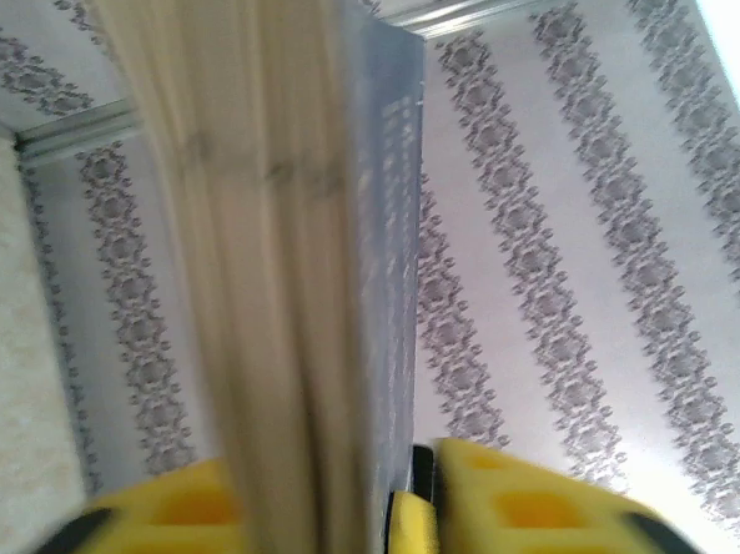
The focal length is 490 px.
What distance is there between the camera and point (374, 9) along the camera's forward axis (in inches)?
25.15

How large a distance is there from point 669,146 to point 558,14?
236mm

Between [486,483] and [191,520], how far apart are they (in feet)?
0.143

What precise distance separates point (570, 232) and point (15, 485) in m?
0.696

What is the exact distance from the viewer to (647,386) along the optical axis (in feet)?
2.040

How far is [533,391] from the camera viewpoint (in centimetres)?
63.1

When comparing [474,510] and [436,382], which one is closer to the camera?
[474,510]

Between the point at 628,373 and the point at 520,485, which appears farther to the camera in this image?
the point at 628,373

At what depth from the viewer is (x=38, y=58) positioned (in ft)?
1.826

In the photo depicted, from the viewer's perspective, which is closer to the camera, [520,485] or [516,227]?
[520,485]

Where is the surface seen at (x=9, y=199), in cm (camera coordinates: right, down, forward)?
(-44.3, -9.6, 59.2)

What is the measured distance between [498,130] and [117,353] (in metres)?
0.603

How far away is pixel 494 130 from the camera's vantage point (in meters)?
0.668

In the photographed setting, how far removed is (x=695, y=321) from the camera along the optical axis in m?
0.624

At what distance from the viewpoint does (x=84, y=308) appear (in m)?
0.676

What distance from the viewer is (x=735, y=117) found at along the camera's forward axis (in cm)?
64.5

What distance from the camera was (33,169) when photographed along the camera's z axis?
2.265ft

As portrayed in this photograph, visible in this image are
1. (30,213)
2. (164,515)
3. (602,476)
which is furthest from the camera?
(30,213)

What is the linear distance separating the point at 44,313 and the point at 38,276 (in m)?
0.049

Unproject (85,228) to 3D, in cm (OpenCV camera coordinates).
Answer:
(-40.4, -6.8, 68.8)

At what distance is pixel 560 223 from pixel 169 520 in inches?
25.87

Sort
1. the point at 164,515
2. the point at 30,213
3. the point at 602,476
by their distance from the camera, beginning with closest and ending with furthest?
the point at 164,515 → the point at 602,476 → the point at 30,213

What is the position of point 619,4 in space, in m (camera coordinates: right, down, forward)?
(0.342, -0.374, 0.673)
